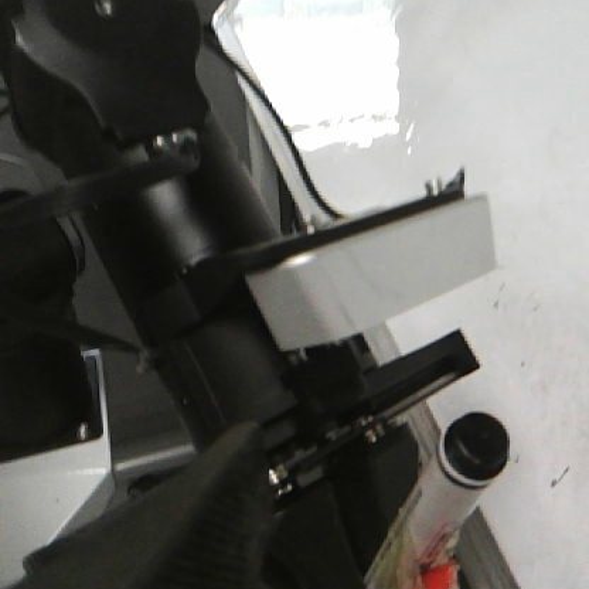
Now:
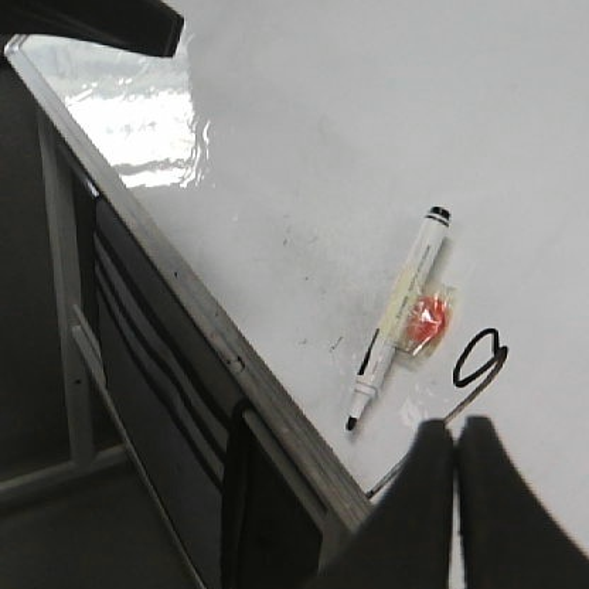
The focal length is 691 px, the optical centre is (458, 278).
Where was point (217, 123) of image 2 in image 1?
[422, 129]
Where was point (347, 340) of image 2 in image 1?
[577, 475]
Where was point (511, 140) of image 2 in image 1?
out of view
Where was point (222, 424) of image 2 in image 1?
hidden
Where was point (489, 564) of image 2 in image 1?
on the gripper
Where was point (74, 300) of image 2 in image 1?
hidden
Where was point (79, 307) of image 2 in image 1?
hidden
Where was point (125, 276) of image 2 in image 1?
hidden
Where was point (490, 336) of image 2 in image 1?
out of view
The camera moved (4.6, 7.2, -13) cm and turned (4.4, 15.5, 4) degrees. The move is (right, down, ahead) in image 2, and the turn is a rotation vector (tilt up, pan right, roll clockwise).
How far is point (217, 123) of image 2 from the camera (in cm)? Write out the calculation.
Match in image 1: (422, 129)
Lens distortion: small
Without the rotation = (422, 129) rotated by (-4.4, -15.5, -4) degrees = (220, 187)
Parallax in y = 187 - 123 = 64 px
Pixels from centre = 187 - 278 = -91 px
Depth = (focal length * move down - pixels from centre * move ahead) / parallax = (691 * 7.2 - (-91) * (-13)) / 64 = (4975.2 - 1183) / 64 = 3792.2 / 64 = 59.3 cm
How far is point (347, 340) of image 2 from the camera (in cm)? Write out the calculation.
Match in image 1: (577, 475)
Lens distortion: small
Without the rotation = (577, 475) rotated by (-4.4, -15.5, -4) degrees = (405, 529)
Parallax in y = 529 - 340 = 189 px
Pixels from centre = 529 - 278 = 251 px
Depth = (focal length * move down - pixels from centre * move ahead) / parallax = (691 * 7.2 - 251 * (-13)) / 189 = (4975.2 - (-3263)) / 189 = 8238.2 / 189 = 43.6 cm
